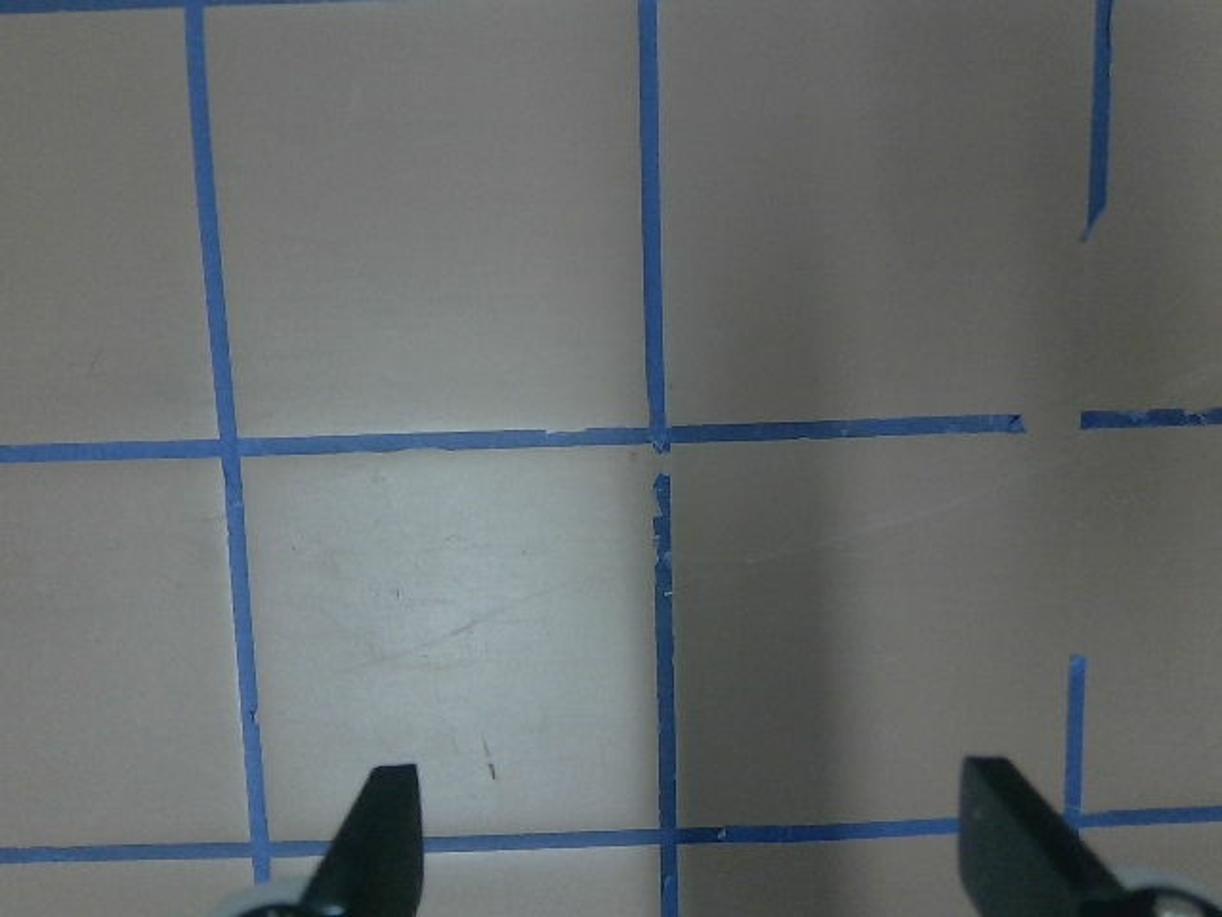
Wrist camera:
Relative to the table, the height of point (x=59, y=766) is 0 inches.
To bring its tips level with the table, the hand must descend 13 inches.
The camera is 19 inches above the table.
